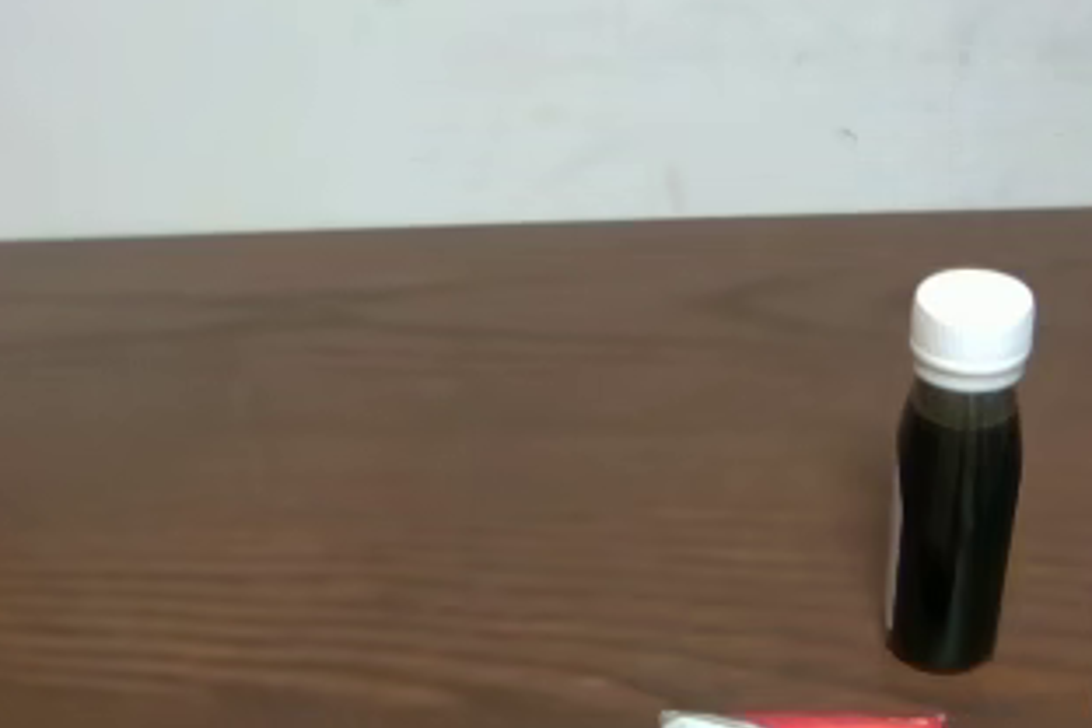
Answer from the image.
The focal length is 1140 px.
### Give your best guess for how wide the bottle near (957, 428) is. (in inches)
1.2 in

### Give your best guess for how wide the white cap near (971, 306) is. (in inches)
1.1 in

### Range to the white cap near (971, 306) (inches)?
10.8 in

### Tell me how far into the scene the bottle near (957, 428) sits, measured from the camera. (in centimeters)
28.8 cm

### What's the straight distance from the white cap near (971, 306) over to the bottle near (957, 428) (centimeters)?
3.3 cm

